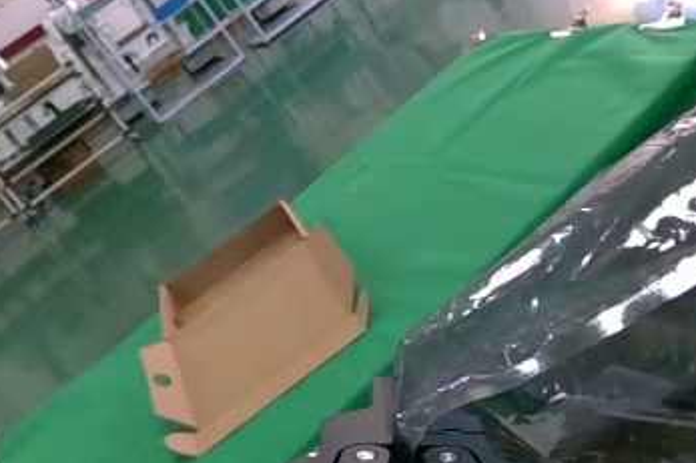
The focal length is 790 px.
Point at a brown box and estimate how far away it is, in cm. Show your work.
Location: (273, 301)
Endpoints: (150, 394), (341, 251)
Span in the image = sqrt((341 - 150)**2 + (394 - 251)**2) = 239 px
True span ~ 29.6 cm
Distance from the camera = focal length * true span / span in the image = 790 * 29.6 / 239 = 97.8 cm
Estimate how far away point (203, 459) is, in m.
0.883
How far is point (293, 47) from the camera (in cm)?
671.2
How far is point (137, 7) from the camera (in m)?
7.503
